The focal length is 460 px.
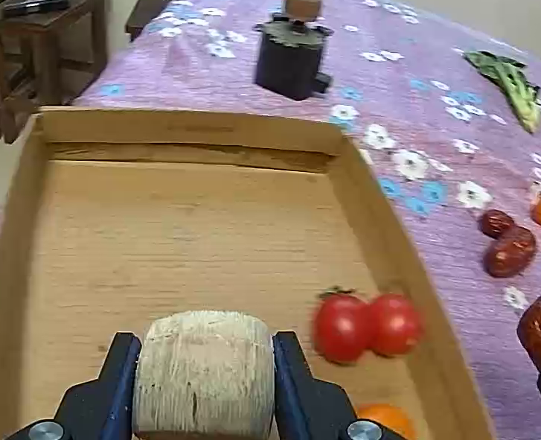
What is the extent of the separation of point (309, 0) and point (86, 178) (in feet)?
0.767

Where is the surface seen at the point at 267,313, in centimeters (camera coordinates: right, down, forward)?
(-0.1, 4.7, 23.0)

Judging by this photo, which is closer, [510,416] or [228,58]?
[510,416]

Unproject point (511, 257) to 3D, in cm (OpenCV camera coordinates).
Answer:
(16.9, 2.5, 28.8)

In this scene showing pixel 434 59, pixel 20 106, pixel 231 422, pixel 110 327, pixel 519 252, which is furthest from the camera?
pixel 20 106

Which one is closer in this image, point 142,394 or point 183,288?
point 142,394

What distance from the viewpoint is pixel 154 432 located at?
0.091 metres

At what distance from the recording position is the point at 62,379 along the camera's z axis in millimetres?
175

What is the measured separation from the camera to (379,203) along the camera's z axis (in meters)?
0.272

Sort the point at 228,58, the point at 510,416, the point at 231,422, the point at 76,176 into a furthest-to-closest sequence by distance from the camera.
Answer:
1. the point at 228,58
2. the point at 76,176
3. the point at 510,416
4. the point at 231,422

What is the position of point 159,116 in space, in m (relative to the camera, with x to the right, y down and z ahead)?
(-0.065, -0.062, 0.265)

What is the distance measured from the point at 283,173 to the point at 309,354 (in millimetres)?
134

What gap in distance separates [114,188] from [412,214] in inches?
8.08

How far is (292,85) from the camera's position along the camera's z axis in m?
0.386

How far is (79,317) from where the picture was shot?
198 mm

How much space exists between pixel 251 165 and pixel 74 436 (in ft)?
0.817

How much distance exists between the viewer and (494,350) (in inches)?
9.95

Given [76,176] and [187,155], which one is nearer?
[76,176]

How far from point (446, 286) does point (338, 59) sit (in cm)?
29.6

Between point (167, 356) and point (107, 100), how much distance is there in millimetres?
279

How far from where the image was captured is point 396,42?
558mm

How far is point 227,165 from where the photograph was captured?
0.301 m

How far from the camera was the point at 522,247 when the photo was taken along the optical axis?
0.291 m
